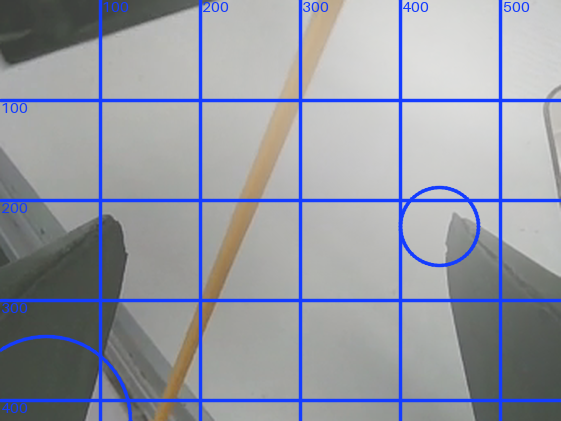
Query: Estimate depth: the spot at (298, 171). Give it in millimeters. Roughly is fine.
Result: I'd say 371 mm.
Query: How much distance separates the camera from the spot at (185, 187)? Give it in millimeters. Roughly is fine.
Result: Its depth is about 425 mm.
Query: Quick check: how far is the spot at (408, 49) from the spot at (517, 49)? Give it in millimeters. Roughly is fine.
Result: Around 59 mm.
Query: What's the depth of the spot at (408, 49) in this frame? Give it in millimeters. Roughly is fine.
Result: Roughly 336 mm.
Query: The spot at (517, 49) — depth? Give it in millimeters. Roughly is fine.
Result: I'd estimate 300 mm.
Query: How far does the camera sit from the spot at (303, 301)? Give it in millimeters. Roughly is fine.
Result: Depth: 361 mm.
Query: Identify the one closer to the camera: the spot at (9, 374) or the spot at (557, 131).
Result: Going with the spot at (9, 374).
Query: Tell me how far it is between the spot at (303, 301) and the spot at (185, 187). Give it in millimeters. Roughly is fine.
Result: Just about 119 mm.
